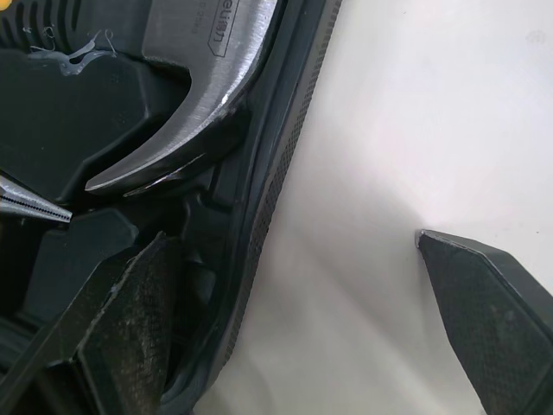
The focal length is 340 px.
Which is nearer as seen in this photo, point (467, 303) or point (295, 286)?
point (467, 303)

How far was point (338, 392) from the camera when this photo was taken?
0.330 feet

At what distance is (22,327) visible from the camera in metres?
0.099

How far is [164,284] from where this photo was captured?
0.257ft

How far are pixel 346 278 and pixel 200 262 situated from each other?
0.043m

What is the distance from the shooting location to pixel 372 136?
0.103 m

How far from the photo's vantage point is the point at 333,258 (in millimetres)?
103

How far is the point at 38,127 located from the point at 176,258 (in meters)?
0.057

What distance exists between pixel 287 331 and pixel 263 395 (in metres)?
0.021

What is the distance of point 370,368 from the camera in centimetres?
9.9

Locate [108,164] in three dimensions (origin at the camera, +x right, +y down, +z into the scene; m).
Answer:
(-0.046, -0.012, 0.092)

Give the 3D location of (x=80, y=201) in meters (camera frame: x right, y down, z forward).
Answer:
(-0.055, -0.002, 0.094)

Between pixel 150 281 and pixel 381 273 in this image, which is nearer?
pixel 150 281

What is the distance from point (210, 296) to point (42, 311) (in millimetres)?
50

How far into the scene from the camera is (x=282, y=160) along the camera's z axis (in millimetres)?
100

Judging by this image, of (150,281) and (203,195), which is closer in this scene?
(150,281)

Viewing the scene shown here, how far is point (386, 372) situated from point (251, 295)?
0.046 m

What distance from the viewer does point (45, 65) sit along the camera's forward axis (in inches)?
3.99

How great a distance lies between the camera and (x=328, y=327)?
10.2 centimetres

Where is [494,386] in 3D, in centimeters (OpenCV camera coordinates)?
(4.3, 3.5, 6.7)

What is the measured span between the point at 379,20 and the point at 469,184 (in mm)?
56
